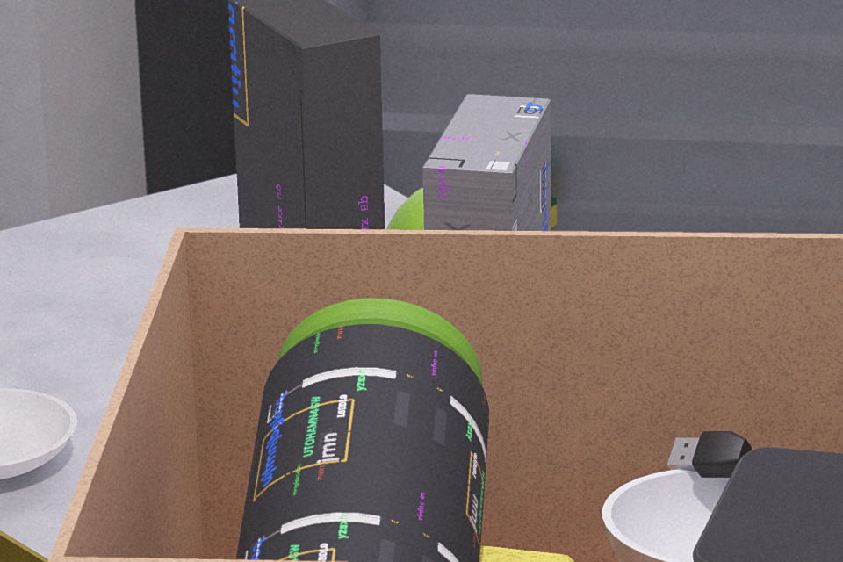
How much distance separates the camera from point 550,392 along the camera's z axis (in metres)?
1.088

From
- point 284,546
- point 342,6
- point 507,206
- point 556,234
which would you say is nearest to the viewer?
point 284,546

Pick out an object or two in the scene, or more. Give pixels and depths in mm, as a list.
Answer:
- jar [370,442]: 917 mm

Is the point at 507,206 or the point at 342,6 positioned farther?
the point at 342,6

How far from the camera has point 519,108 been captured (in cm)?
119.3

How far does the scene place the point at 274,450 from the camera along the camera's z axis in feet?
3.058

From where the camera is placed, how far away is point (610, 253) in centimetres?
106.3

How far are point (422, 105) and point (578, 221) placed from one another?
0.849ft

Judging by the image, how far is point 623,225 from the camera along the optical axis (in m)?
2.908

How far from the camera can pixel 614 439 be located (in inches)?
43.09

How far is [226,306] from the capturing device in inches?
42.62

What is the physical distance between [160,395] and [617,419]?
0.612ft

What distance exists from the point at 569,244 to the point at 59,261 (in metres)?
0.484

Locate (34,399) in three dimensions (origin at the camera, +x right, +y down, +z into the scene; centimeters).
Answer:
(-17.8, 5.5, 129.3)

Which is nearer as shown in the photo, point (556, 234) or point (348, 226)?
point (556, 234)

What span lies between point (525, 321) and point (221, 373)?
121mm

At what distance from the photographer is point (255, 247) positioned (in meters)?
1.072

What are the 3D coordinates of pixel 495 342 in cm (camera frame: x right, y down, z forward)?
(2.9, 2.4, 108.1)
